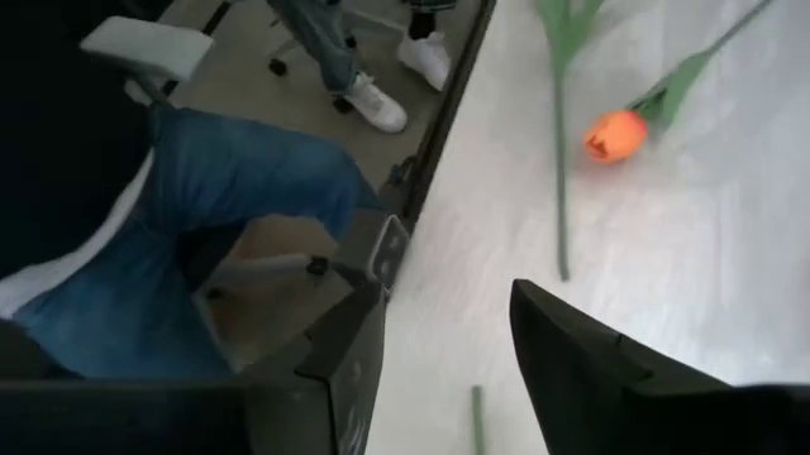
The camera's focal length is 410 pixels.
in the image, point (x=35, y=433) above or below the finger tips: Below.
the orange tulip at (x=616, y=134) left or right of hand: Right.
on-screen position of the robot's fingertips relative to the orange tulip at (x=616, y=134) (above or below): Below.
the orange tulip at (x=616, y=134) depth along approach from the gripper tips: 17.5 centimetres.
